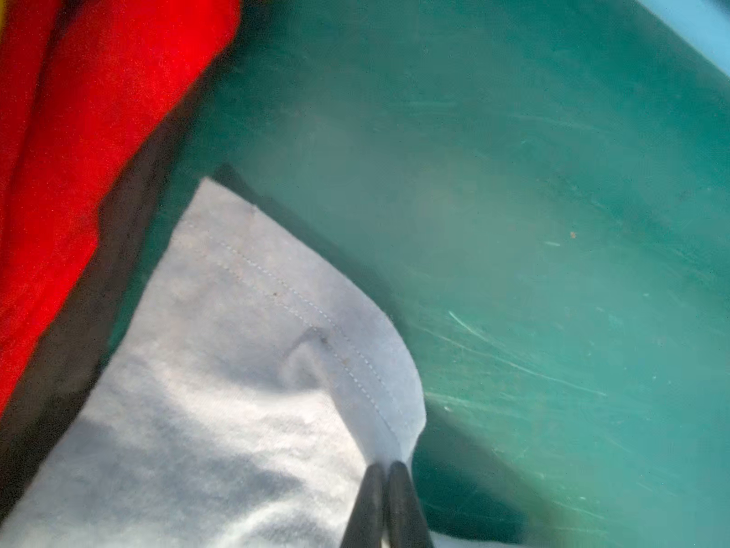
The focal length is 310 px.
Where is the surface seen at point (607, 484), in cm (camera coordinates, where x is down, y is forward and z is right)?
(9.2, 13.1, 11.4)

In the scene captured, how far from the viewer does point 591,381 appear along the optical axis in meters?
0.128

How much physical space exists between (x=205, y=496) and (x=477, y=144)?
156mm

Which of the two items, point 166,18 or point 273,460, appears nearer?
point 166,18

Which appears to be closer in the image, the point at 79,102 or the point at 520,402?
the point at 79,102

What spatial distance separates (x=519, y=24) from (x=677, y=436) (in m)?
0.186

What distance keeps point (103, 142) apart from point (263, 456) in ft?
0.328

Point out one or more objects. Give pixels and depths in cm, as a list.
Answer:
- green mat (568, 284): 12.4 cm
- red cloth (70, 142): 7.7 cm

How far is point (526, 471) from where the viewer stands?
126mm

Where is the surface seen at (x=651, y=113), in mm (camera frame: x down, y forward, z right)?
(-63, 125, 121)

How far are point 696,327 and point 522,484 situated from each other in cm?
10.7

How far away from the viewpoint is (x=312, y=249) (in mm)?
113

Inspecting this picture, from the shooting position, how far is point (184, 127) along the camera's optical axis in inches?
4.19

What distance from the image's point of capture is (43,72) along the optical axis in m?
0.074

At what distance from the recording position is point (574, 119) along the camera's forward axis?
0.121 meters

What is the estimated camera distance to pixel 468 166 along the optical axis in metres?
0.118

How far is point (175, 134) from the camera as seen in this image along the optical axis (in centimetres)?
10.5

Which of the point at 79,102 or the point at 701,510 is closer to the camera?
the point at 79,102
